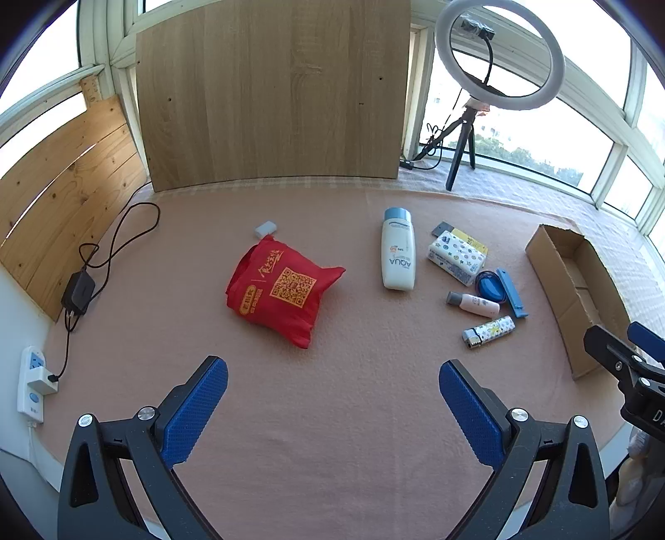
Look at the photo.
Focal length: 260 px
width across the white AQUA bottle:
0.046 m.
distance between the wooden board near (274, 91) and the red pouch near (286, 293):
0.377 m.
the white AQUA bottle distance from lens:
0.312 m.
